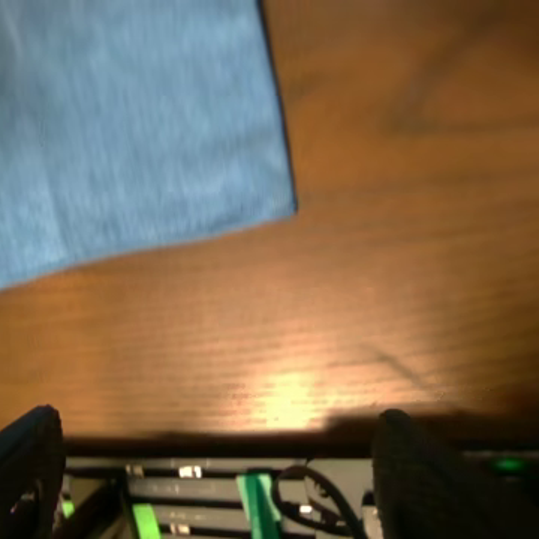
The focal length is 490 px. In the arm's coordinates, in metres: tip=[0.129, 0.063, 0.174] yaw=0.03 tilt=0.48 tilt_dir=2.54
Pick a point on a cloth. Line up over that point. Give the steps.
Cloth: pixel (87, 129)
Going straight down, the gripper lands at: (348, 283)
Error right in the picture ≈ -0.168 m
Error up in the picture ≈ 0.090 m
Picture right, in the arm's axes = (cos(yaw), sin(yaw)) = (cos(0.03), sin(0.03)) = (1.000, 0.030)
Picture up, in the arm's axes = (-sin(yaw), cos(yaw)) = (-0.030, 1.000)
Move = error right × picture right + error up × picture up = -0.168 × (1.000, 0.030) + 0.090 × (-0.030, 1.000) = (-0.171, 0.085) m
Goal = tip + move = (0.129, 0.063) + (-0.171, 0.085) = (-0.042, 0.148) m
Distance to move = √((-0.171)² + 0.085²) = 0.191 m
Lined up already (within 0.02 m)? 0.191 ≥ 0.02, so no
